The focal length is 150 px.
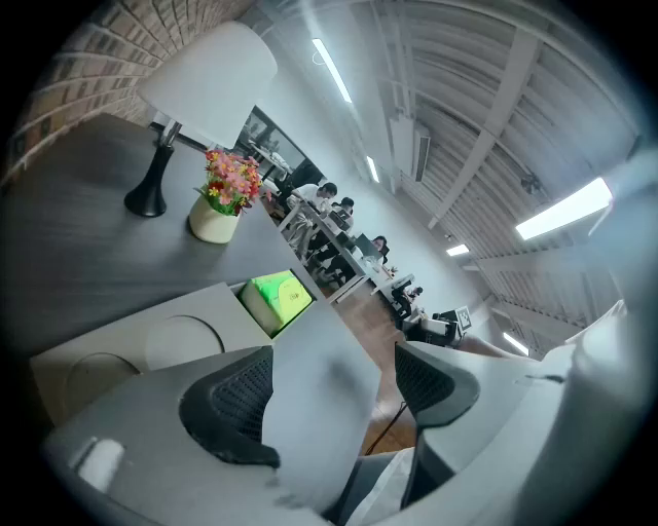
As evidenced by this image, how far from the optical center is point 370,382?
1.313 ft

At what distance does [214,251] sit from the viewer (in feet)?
0.986

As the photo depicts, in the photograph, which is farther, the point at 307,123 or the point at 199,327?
the point at 307,123

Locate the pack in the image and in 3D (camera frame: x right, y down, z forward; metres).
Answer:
[276,297], at (-0.099, 0.059, 0.268)

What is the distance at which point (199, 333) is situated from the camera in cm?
13.2

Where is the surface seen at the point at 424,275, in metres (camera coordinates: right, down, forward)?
(2.611, 0.309, 3.980)

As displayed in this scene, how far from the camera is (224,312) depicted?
0.173m

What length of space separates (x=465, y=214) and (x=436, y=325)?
3.495 m

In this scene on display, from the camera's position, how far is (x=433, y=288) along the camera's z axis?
388.2cm

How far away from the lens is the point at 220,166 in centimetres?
21.0

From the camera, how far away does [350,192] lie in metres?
4.649

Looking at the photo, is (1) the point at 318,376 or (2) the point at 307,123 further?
(2) the point at 307,123

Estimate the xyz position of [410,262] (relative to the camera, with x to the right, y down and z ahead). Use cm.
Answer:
(225.3, -6.7, 411.3)

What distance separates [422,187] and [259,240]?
4123 mm

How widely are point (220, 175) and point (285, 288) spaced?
0.248 m

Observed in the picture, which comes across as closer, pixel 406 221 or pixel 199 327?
pixel 199 327

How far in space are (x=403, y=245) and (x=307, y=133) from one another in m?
3.890

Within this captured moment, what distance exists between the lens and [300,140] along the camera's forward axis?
3167 millimetres
